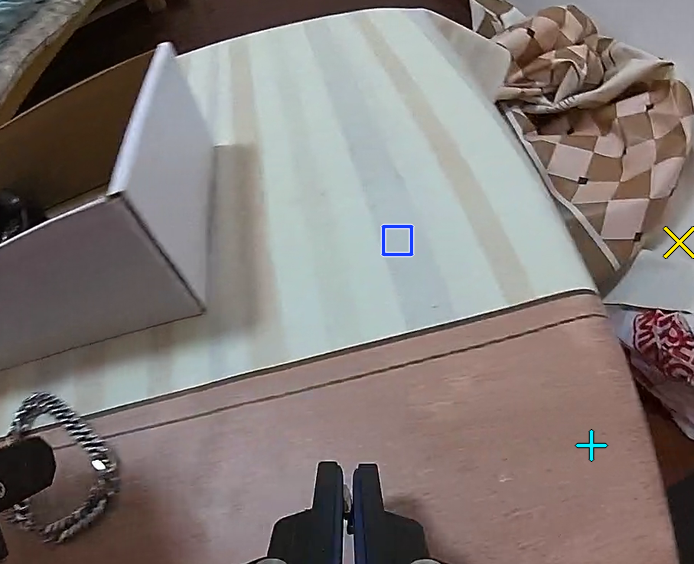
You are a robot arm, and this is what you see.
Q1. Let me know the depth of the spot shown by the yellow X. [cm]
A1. Roughly 50.0 centimeters.

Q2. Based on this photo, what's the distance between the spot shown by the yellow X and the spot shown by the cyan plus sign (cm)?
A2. 51.8 centimeters

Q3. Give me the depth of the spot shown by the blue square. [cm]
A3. That's 19.3 centimeters.

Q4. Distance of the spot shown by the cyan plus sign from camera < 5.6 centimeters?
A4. No

